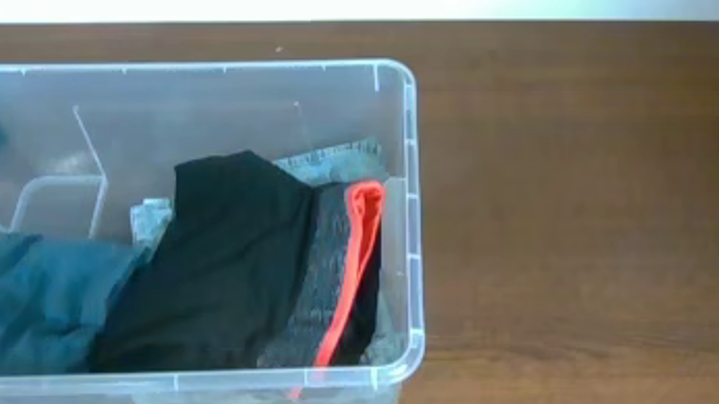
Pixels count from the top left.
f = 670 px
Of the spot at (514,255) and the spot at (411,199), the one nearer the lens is the spot at (411,199).
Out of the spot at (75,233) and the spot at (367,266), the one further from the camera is the spot at (75,233).
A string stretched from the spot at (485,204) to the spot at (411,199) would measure 184 mm.
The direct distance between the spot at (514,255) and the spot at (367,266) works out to 167 mm.
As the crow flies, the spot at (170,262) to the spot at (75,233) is 164 mm.
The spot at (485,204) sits 646 mm from the camera.
